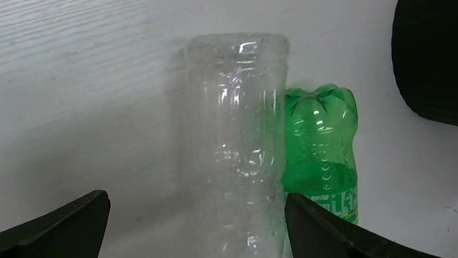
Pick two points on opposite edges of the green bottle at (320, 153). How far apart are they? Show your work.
True size ≈ 4.9 cm
Edges: (286, 153), (353, 153)
Size in pixels = 353 - 286 = 67 px
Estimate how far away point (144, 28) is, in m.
0.198
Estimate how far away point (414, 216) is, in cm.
36.7
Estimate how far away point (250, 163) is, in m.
0.211
